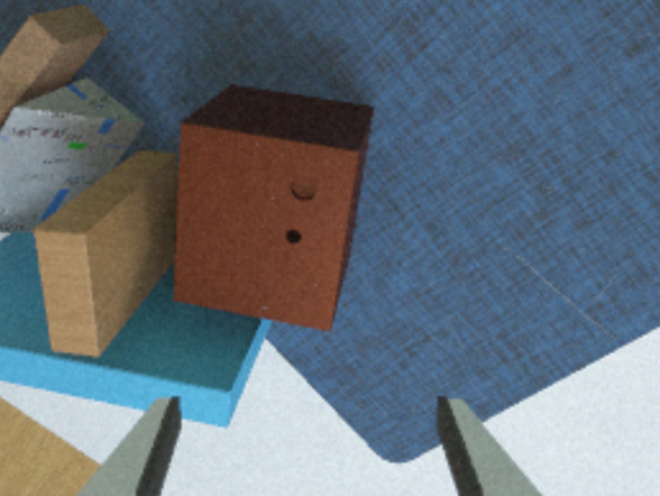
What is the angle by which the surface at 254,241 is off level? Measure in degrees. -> Around 0 degrees.
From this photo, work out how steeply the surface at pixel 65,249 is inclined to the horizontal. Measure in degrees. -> Around 0 degrees.
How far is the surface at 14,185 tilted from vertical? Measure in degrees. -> Around 28 degrees.
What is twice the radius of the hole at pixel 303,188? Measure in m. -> Around 0.011 meters.
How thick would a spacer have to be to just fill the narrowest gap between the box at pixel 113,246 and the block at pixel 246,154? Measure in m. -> Around 0.023 meters.
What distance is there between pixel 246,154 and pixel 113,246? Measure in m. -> Around 0.073 meters.
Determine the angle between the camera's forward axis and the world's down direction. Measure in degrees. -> Around 26 degrees.
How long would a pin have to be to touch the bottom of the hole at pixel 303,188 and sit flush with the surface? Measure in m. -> Around 0.004 meters.
